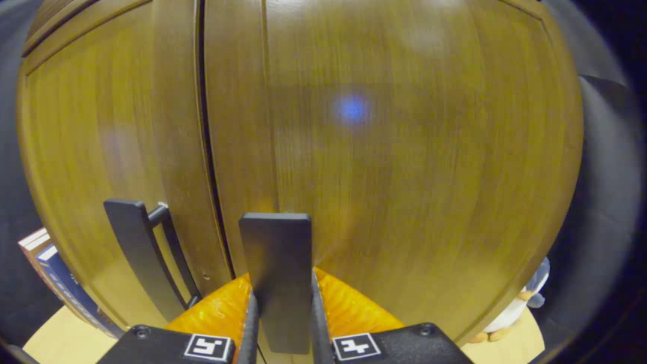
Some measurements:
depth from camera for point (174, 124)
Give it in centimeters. The camera is 10.9 centimeters from point (174, 124).
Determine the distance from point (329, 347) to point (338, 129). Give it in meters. Straight line: 0.105 meters.
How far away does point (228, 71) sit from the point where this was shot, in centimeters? The depth is 9.9 centimeters.
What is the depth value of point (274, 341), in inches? It's roughly 5.3 inches from the lens.
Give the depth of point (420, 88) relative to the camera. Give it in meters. The camera is 0.104 meters from point (420, 88).
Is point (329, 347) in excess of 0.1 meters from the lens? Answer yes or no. no
